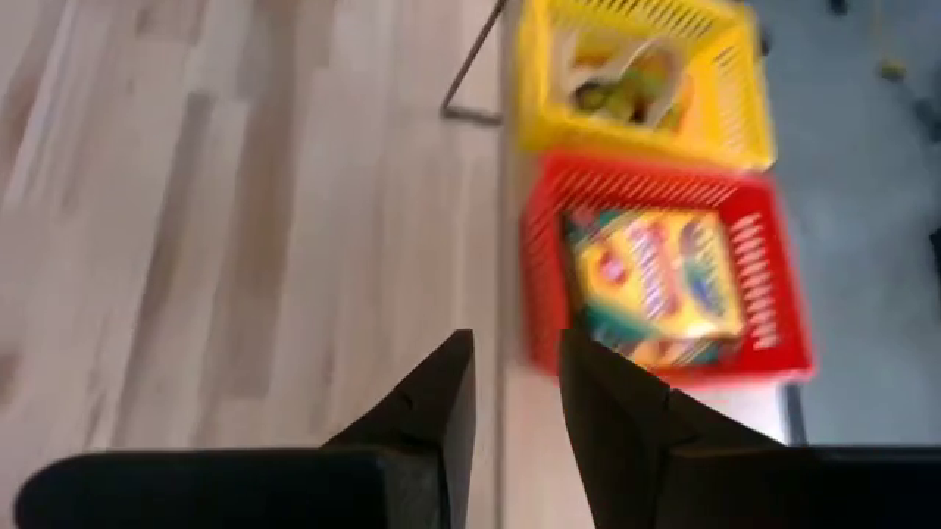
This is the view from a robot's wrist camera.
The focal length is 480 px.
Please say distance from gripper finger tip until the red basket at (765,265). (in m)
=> 0.219 meters
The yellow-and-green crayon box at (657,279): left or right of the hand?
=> Right
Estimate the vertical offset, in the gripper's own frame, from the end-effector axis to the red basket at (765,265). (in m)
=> Down 0.037 meters
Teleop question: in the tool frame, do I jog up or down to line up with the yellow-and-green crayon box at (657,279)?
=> Down
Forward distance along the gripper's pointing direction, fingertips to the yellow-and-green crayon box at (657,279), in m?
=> 0.131 meters
